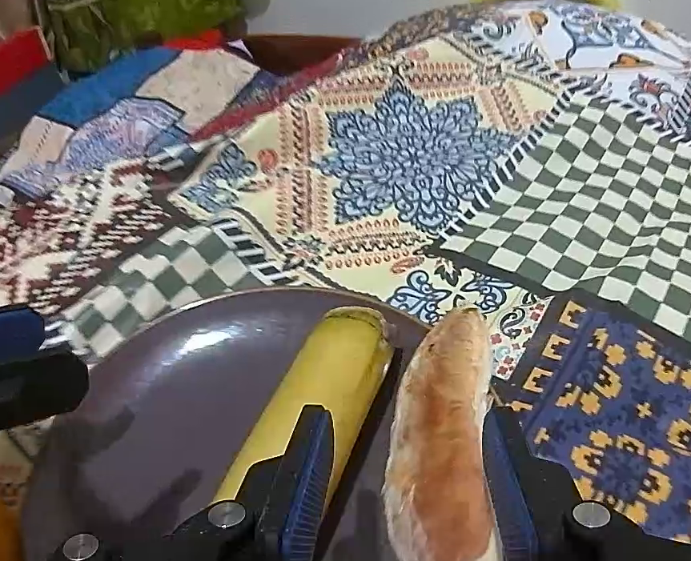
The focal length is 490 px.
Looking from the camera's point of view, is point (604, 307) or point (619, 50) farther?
point (619, 50)

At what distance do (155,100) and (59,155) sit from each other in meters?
0.20

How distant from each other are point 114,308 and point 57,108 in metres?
0.79

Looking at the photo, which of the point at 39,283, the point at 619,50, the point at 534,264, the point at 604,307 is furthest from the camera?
the point at 619,50

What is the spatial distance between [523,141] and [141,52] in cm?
91.6

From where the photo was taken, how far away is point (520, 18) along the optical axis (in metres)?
0.36

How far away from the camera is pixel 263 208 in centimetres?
27.7

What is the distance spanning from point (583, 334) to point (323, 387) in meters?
0.11

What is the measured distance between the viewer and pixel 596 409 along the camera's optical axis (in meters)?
0.17

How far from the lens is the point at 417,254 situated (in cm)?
26.0

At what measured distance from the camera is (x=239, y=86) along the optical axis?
2.675ft

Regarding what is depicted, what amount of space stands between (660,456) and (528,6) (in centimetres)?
39.4

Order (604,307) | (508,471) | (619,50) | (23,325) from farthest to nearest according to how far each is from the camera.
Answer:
1. (619,50)
2. (604,307)
3. (23,325)
4. (508,471)

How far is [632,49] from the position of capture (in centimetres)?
34.2

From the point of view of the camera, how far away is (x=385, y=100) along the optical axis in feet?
1.12

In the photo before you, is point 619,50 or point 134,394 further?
point 619,50

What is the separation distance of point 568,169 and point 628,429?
0.18m

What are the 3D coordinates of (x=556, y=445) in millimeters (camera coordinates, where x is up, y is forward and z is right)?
(-61, 164, 77)

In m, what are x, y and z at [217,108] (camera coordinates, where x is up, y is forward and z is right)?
(0.293, 0.794, -0.223)

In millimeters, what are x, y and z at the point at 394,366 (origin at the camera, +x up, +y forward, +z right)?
(-34, 192, 19)

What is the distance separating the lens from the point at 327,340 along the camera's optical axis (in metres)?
0.18

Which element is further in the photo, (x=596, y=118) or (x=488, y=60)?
(x=488, y=60)

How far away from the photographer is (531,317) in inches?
8.10
